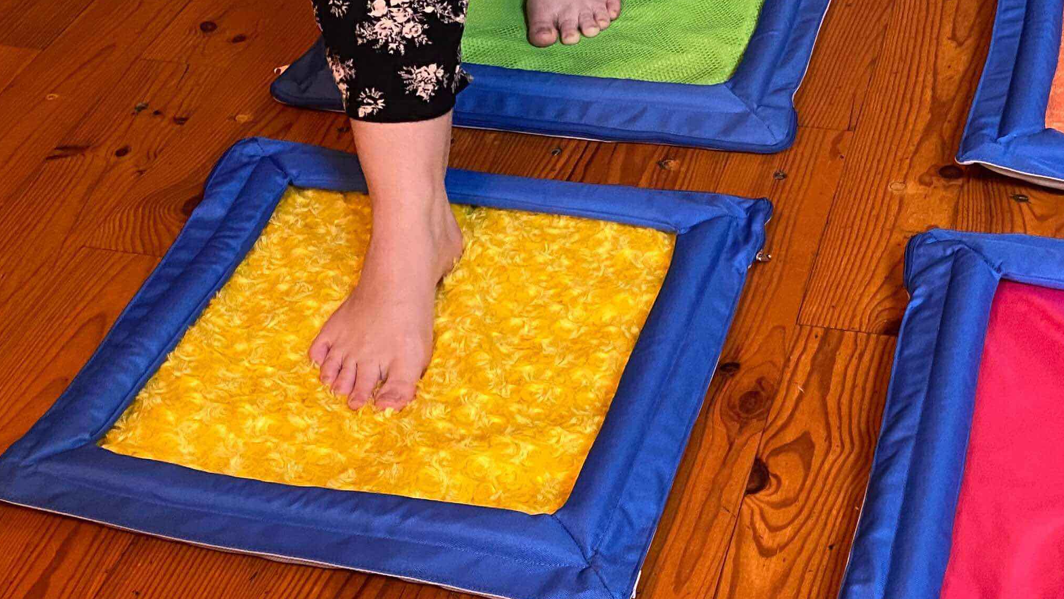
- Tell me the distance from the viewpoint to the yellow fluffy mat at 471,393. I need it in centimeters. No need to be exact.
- ~143 cm
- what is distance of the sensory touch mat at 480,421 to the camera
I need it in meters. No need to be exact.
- ~1.41 m
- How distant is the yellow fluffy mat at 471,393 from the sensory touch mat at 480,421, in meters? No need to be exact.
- ~0.03 m
